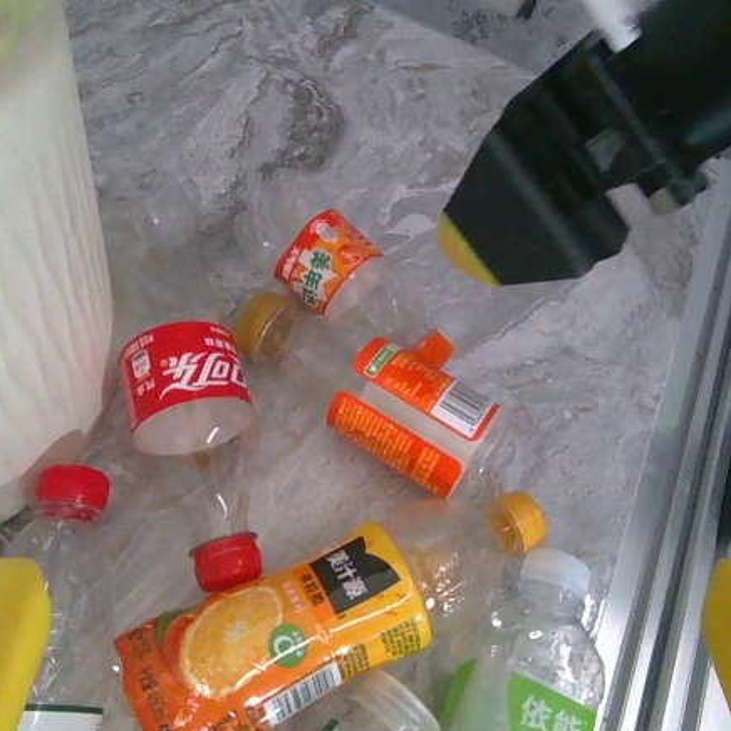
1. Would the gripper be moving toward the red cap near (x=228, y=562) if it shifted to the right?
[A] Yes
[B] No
[B]
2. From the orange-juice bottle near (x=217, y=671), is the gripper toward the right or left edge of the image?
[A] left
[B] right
[B]
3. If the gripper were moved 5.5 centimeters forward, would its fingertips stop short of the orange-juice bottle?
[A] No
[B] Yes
[B]
